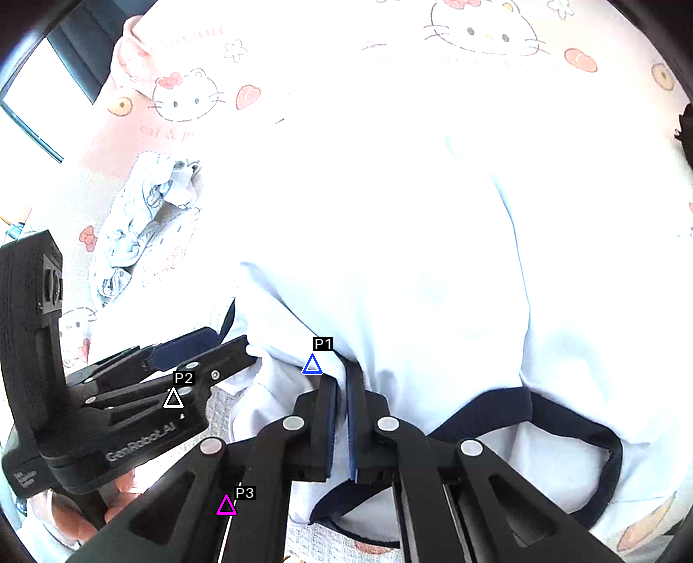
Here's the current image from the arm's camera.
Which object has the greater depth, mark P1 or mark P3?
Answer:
mark P1
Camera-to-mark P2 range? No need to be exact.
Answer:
8 centimetres
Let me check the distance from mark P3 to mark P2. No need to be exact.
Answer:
5 centimetres
